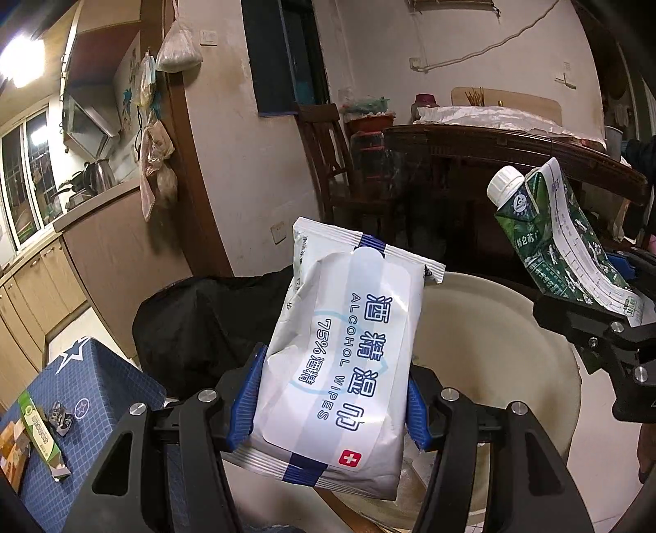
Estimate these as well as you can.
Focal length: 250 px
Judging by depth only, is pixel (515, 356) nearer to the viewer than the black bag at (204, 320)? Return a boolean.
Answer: true
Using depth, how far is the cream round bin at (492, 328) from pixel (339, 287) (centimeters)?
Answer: Somewhere around 22.5 cm.
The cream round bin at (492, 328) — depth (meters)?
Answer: Maybe 0.235 m.
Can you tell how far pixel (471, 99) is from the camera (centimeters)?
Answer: That's 102.7 cm.
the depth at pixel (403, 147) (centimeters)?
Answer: 58.7 cm or so.
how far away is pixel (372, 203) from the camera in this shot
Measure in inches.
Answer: The camera is 46.9 in from pixel (372, 203).
